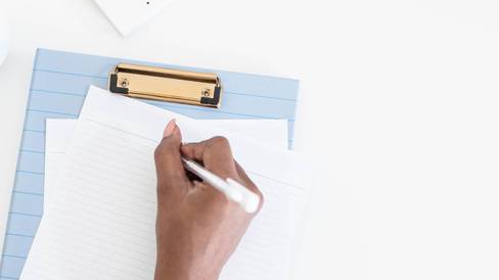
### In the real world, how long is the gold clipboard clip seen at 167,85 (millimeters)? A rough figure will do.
approx. 99 mm

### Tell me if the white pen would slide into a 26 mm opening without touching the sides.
yes

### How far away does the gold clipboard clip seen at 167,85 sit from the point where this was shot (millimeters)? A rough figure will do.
approx. 888 mm

